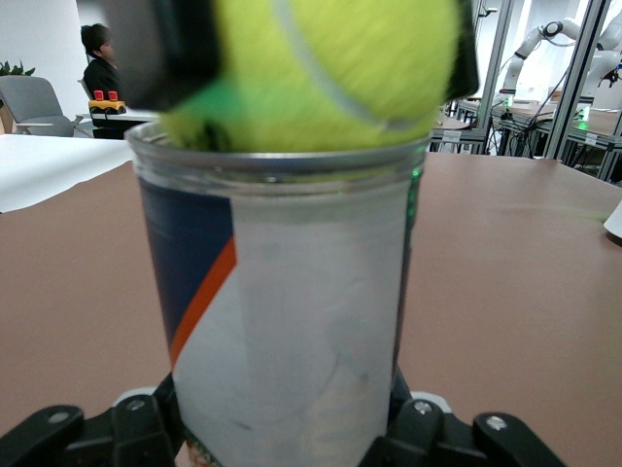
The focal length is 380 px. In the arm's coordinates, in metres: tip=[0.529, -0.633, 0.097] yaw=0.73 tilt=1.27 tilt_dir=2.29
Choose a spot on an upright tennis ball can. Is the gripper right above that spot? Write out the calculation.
Upright tennis ball can: at (292, 321)
Going straight down, the gripper lands: below the picture
Gap right in the picture ~ 0.003 m
Gap up in the picture ~ -0.056 m (as if seen from straight overhead; perspective puts the point's pixel above the landing spot)
Picture right, in the arm's axes = (cos(yaw), sin(yaw)) = (cos(0.73), sin(0.73)) = (0.745, 0.667)
Picture up, in the arm's axes = (-sin(yaw), cos(yaw)) = (-0.667, 0.745)
Move = gap right * picture right + gap up * picture up = 0.003 * (0.745, 0.667) + (-0.056) * (-0.667, 0.745) = (0.040, -0.040) m
New position = tip + move = (0.529, -0.633) + (0.040, -0.040) = (0.569, -0.673) m
Distance to move = sqrt(0.040**2 + (-0.040)**2) = 0.057 m
Lined up (within 0.02 m)? 0.057 >= 0.02, so no
